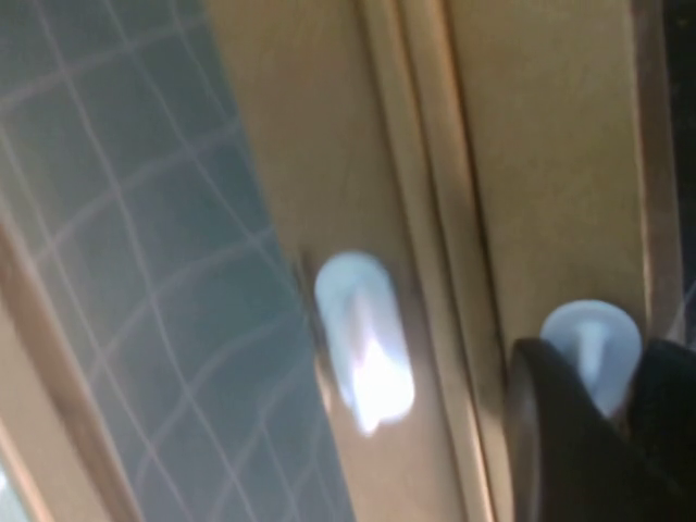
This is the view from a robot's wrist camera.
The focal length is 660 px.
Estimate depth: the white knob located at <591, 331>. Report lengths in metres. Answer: about 0.109 m
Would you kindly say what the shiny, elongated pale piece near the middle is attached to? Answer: A tan frame
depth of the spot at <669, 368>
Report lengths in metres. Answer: about 0.103 m
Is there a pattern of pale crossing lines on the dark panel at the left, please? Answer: Yes, pale lines cross the dark panel at the left.
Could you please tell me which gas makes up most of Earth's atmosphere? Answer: Nitrogen makes up most of Earth's atmosphere.
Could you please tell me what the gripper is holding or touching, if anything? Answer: A pale, rounded knob
